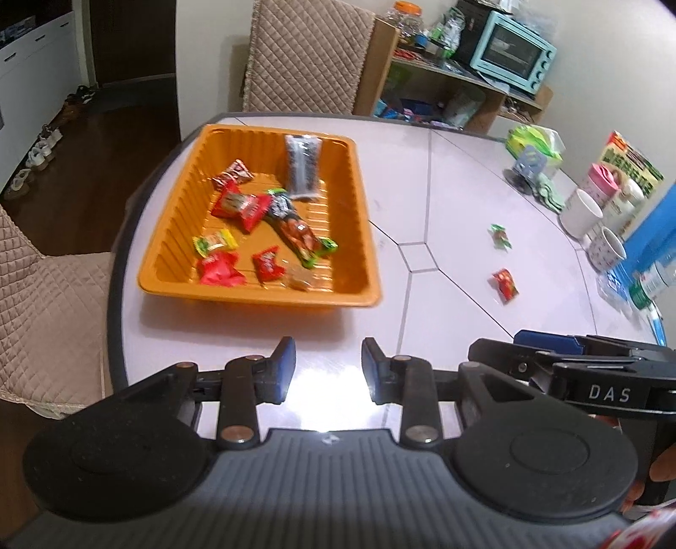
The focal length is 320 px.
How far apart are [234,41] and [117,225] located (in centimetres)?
97.2

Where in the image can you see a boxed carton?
(629, 168)

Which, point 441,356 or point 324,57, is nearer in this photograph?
point 441,356

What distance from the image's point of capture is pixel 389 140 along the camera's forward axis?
1.923ft

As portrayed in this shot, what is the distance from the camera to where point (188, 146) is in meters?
0.460

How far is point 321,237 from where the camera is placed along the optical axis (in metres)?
0.390

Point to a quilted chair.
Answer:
(306, 55)

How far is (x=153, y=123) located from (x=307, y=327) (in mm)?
2096

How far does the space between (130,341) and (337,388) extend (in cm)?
21.5

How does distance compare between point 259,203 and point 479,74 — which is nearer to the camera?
point 259,203

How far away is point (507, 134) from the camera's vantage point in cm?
124.6

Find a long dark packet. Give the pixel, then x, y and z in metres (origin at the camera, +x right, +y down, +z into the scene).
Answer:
[302,167], at (-0.036, -0.133, 0.406)

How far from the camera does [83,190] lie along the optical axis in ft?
4.231

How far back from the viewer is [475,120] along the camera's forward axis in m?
1.248

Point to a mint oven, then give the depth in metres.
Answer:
[511, 63], 1.022 metres

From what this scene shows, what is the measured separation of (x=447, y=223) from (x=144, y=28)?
9.406 feet

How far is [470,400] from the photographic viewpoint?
7.4cm

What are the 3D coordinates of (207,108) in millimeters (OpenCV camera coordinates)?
(-573, -743, 1266)

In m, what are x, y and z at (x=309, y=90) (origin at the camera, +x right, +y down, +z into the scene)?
(-0.076, -0.675, 1.067)

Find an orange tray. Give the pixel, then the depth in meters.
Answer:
[359,202], 0.347 meters

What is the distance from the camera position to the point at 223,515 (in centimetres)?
3.7

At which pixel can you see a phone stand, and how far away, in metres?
(527, 167), 0.566 metres

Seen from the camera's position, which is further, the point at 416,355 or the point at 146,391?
the point at 416,355
